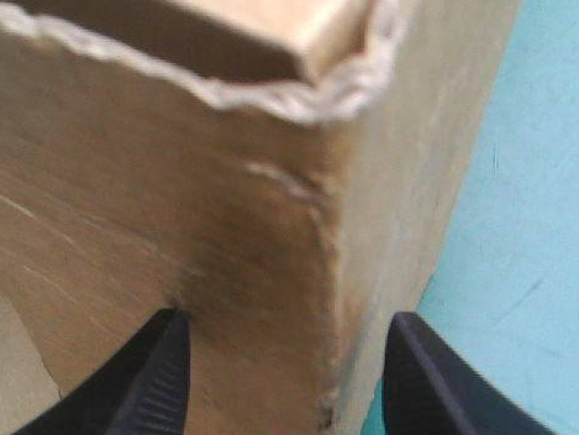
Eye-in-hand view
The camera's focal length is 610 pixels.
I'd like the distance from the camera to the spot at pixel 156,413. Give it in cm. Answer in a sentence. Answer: Along the camera's viewing axis, the spot at pixel 156,413 is 9.5 centimetres out.
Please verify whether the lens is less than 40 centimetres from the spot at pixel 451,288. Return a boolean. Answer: true
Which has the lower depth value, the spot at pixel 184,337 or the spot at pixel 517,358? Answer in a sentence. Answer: Checking the spot at pixel 184,337 against the spot at pixel 517,358, the one with less depth is the spot at pixel 184,337.
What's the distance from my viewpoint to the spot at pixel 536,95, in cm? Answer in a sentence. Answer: Looking through the camera, the spot at pixel 536,95 is about 26.7 centimetres away.
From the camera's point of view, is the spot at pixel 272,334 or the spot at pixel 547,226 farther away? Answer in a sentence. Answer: Checking the spot at pixel 547,226 against the spot at pixel 272,334, the farther from the camera turns out to be the spot at pixel 547,226.
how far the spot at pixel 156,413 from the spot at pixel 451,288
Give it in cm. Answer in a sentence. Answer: The 3D distance between the spot at pixel 156,413 and the spot at pixel 451,288 comes to 17.2 centimetres.
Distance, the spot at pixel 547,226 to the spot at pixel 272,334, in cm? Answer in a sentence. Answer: Measured in 3D, the distance from the spot at pixel 547,226 to the spot at pixel 272,334 is 17.4 centimetres.
